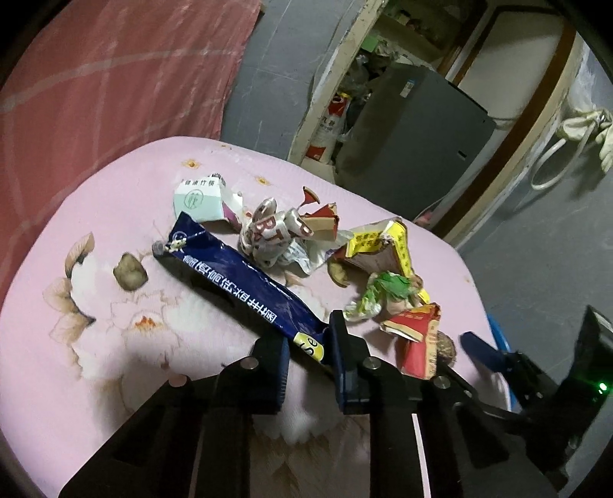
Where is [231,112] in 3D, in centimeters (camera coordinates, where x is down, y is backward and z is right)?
(-38.6, -51.5, -20.3)

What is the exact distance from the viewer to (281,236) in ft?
0.40

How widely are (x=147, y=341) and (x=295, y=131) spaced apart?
0.62m

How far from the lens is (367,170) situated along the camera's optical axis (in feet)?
3.34

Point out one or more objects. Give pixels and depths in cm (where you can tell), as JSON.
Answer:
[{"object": "pale green box", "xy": [199, 199], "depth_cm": 14.2}, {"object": "crumpled white-and-red wrapper", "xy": [268, 234], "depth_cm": 12.0}, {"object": "long dark blue wrapper", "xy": [238, 280], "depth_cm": 10.4}, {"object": "pink cloth-covered table", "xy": [96, 345]}]

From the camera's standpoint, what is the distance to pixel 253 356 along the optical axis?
8.2 cm

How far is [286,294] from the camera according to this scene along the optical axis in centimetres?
12.3

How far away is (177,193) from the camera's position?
143mm

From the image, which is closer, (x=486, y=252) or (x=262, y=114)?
(x=262, y=114)

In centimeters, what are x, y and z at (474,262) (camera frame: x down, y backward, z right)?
(1.9, -82.0, 70.9)

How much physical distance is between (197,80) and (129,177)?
0.24 metres

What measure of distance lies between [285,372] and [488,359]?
0.636 ft

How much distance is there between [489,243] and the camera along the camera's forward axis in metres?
0.76

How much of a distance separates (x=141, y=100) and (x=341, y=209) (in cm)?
26.5

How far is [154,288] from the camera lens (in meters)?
0.10

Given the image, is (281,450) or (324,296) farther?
(324,296)

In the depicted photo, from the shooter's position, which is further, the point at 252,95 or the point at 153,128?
the point at 252,95

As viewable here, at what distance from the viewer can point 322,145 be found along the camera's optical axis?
1.43 metres
